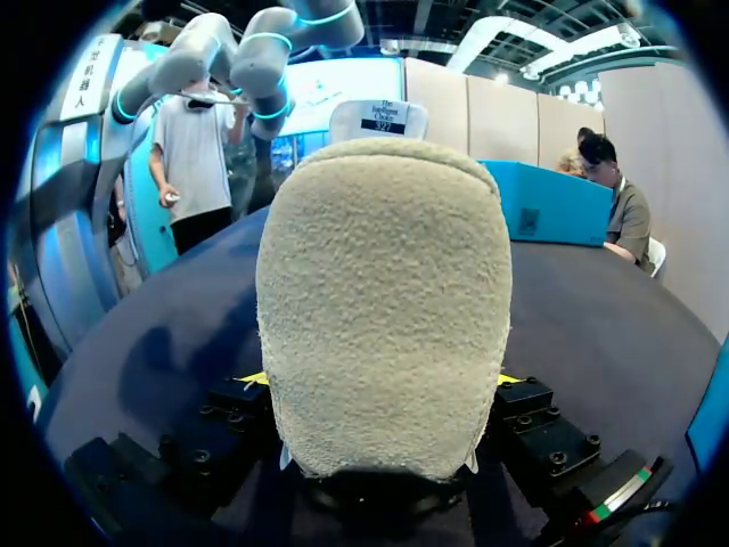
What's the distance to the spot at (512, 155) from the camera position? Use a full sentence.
The distance between the lens and the spot at (512, 155) is 73.5 in.
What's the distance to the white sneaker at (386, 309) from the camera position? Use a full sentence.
The distance between the lens and the white sneaker at (386, 309) is 2.0 in.
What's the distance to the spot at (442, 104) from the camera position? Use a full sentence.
The distance between the lens and the spot at (442, 104) is 63.7 in.
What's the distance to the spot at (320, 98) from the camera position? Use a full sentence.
The distance between the lens and the spot at (320, 98) is 55.5 in.
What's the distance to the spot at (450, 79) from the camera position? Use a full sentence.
The distance between the lens and the spot at (450, 79) is 59.7 in.
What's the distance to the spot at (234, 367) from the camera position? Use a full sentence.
The distance between the lens and the spot at (234, 367) is 5.5 in.
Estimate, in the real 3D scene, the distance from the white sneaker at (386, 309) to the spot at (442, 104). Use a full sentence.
Measured in 3D, the distance from the white sneaker at (386, 309) to the spot at (442, 104) is 88.6 in.
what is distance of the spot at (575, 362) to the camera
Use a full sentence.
From the viewpoint of this photo, the spot at (575, 362) is 5.1 in away.
